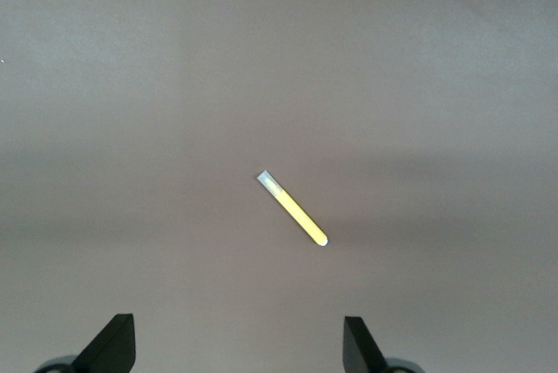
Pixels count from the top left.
<question>How far am I from the yellow pen located at (265, 178), measured at the fingertips in metres? Tell me briefly.</question>
<answer>That's about 0.317 m.</answer>
